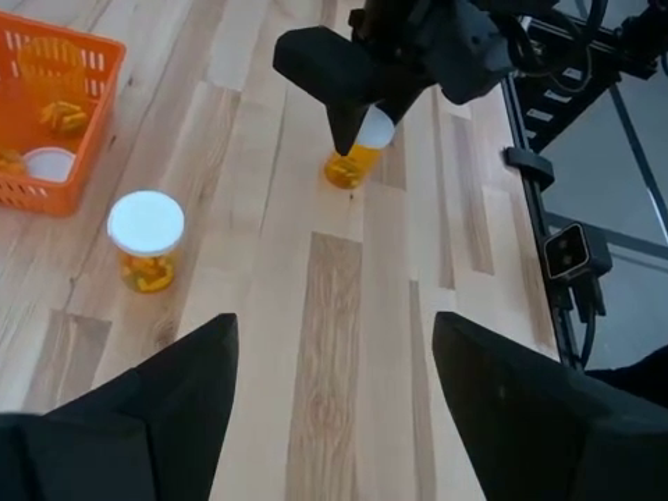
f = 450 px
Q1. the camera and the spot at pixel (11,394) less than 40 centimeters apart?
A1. Yes

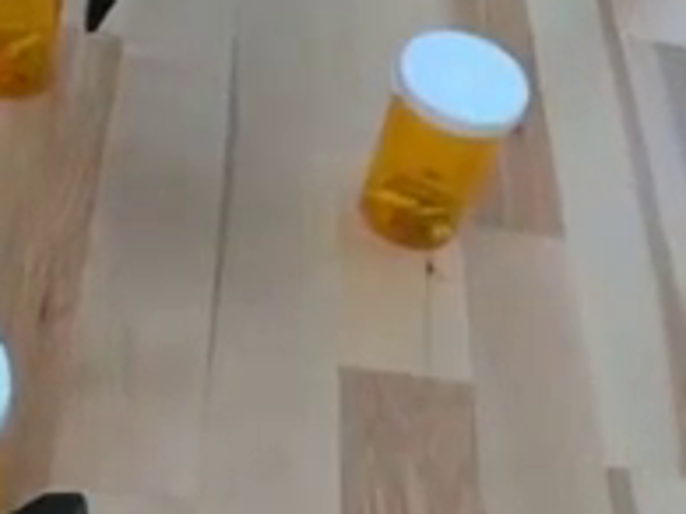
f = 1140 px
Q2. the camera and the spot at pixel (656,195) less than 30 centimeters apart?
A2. No

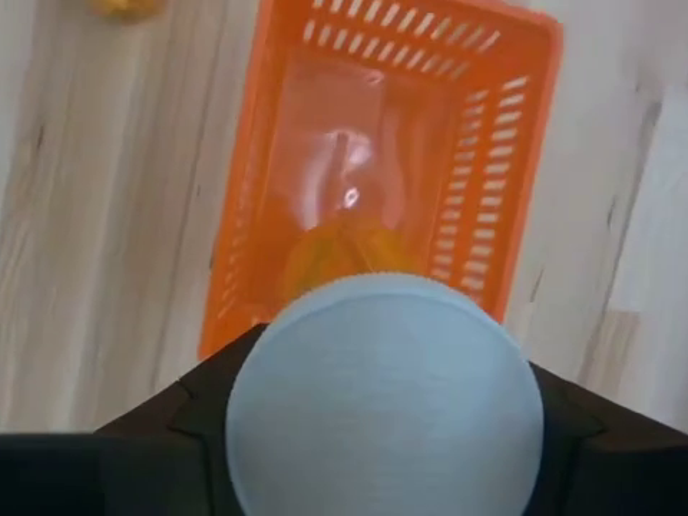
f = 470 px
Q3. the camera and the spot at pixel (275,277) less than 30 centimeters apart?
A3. Yes

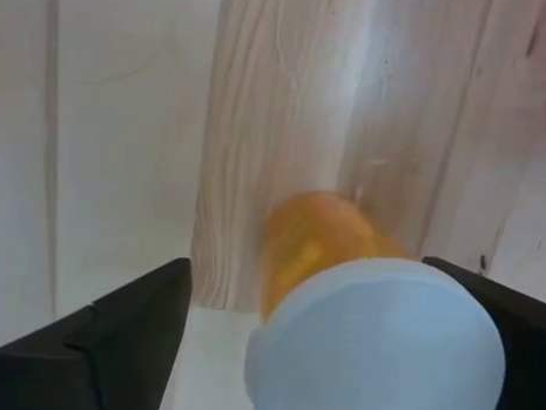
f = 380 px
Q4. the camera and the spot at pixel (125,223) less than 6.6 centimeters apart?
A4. No

